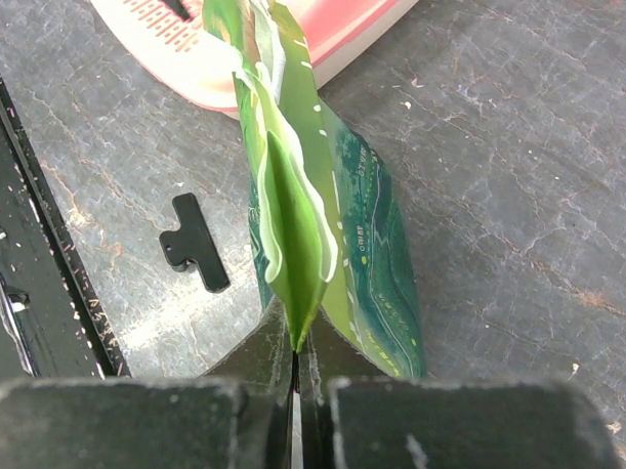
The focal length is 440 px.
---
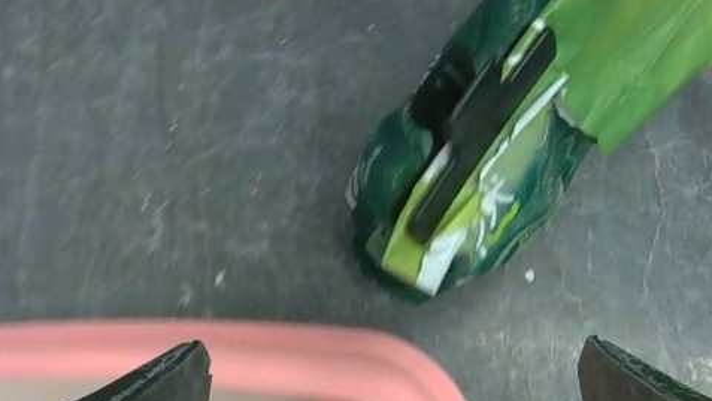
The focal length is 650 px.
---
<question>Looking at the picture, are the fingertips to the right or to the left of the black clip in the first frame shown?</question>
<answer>Right.</answer>
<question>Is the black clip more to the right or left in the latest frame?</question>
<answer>Right.</answer>
